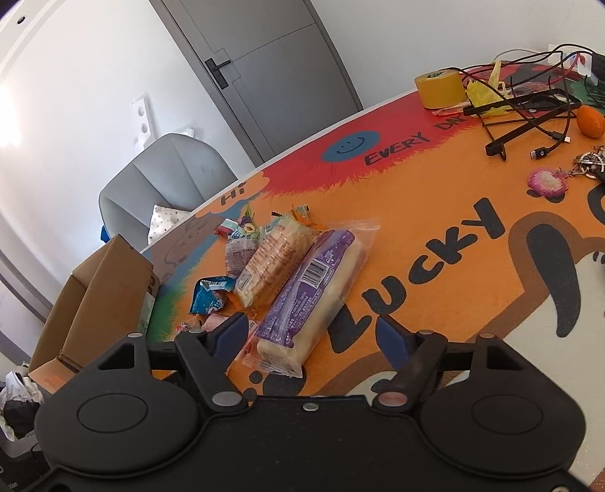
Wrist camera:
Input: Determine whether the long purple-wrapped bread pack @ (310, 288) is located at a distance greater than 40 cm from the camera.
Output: no
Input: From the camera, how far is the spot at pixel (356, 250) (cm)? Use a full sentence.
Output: The camera depth at the spot at pixel (356, 250) is 21.3 cm.
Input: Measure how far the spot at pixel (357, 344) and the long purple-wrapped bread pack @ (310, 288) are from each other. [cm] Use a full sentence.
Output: Between the spot at pixel (357, 344) and the long purple-wrapped bread pack @ (310, 288), the distance is 5.1 cm.
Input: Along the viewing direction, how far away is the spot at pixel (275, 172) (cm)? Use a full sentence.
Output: The camera is separated from the spot at pixel (275, 172) by 45.7 cm.
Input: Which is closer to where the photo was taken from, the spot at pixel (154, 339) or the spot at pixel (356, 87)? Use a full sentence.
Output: The spot at pixel (154, 339) and the spot at pixel (356, 87) differ in depth, and the closer of them is the spot at pixel (154, 339).
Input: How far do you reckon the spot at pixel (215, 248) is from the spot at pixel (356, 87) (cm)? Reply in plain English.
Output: Straight-line distance, the spot at pixel (215, 248) to the spot at pixel (356, 87): 175.5 cm.
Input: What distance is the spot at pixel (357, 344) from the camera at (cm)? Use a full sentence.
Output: Relative to the camera, the spot at pixel (357, 344) sits at a depth of 18.0 cm.
